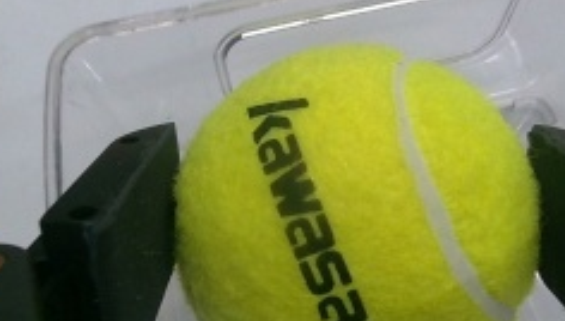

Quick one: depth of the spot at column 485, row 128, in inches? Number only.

3.6

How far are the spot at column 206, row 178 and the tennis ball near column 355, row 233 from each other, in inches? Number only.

1.1

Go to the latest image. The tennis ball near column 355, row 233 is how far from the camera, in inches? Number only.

3.2

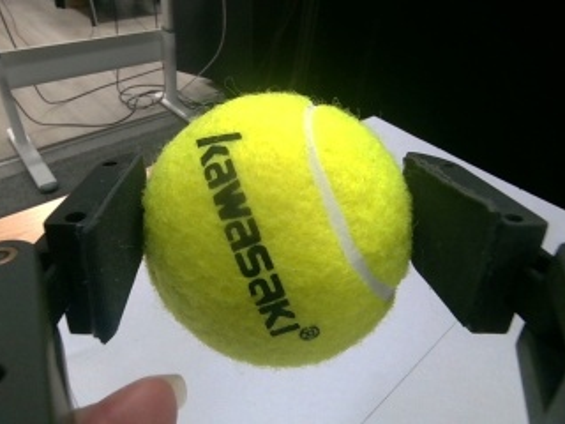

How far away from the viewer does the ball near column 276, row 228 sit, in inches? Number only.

3.3

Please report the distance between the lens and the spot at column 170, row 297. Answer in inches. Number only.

3.7

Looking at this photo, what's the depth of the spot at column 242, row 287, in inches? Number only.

3.4

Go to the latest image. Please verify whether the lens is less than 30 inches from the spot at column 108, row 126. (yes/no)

No

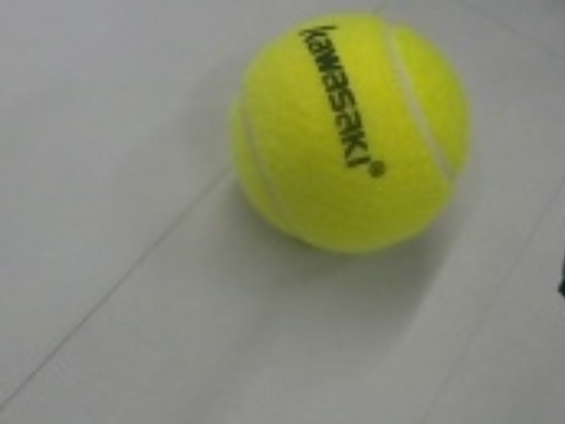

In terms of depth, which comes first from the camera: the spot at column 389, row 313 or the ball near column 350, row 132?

ball near column 350, row 132

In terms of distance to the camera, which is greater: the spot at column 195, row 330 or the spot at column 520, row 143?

spot at column 520, row 143

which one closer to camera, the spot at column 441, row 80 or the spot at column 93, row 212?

spot at column 441, row 80

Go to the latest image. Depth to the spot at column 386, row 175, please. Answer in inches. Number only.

7.1

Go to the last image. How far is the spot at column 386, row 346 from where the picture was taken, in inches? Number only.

8.3

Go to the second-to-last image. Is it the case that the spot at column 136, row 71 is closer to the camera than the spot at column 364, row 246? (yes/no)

No

